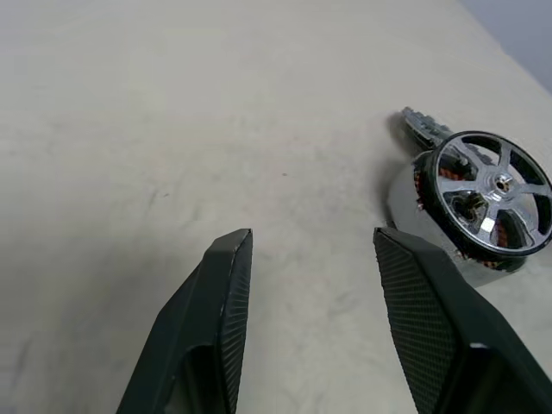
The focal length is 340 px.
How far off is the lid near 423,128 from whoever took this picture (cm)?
The camera is 22.4 centimeters from the lid near 423,128.
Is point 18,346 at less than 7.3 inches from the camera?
Yep.
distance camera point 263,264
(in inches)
That's 5.6 inches.
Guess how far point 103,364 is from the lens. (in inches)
That's 4.0 inches.
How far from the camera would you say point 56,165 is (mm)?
Point 56,165 sits about 130 millimeters away.
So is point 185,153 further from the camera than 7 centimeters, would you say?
Yep.
